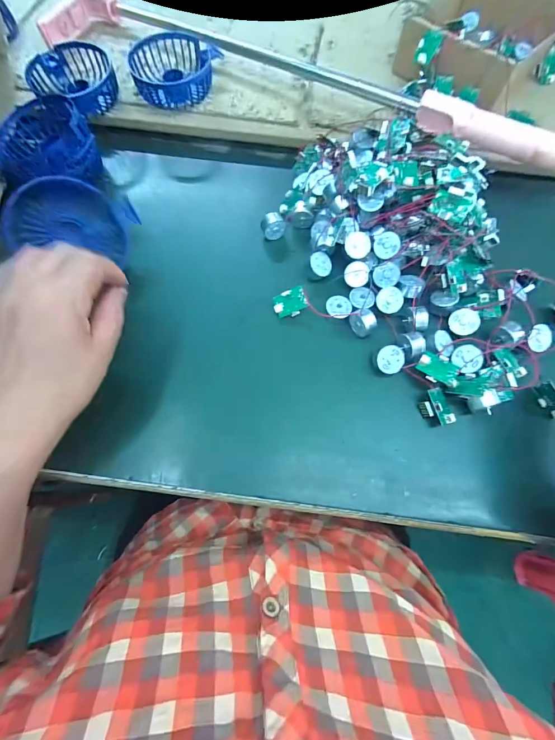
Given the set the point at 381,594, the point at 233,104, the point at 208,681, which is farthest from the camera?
the point at 233,104

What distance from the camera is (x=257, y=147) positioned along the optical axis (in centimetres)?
39.2

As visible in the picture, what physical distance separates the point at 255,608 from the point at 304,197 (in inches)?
14.41

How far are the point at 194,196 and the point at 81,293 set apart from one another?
0.707ft

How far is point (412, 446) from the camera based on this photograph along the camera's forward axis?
10.73 inches

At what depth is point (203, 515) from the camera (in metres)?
0.361

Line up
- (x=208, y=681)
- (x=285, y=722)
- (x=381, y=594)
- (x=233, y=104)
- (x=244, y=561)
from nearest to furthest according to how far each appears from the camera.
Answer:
1. (x=285, y=722)
2. (x=208, y=681)
3. (x=381, y=594)
4. (x=244, y=561)
5. (x=233, y=104)

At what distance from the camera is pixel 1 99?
37.1cm

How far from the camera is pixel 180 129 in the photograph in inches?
14.76

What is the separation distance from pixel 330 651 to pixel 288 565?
0.199ft

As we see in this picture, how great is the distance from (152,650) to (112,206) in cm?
35.2

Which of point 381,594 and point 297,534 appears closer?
point 381,594

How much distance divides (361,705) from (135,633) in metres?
0.144

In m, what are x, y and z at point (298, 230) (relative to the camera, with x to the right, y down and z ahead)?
(0.022, -0.145, 0.349)

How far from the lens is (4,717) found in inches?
7.16

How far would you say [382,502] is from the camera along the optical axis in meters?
0.257

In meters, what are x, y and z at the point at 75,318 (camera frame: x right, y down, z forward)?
(-0.127, -0.032, 0.210)

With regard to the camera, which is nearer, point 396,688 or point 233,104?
point 396,688

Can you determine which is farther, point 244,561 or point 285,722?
point 244,561

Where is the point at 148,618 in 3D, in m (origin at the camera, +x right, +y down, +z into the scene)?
(-0.088, 0.170, 0.228)

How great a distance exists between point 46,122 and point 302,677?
0.554 m

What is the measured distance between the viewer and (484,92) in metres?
0.362

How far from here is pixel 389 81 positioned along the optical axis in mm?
402
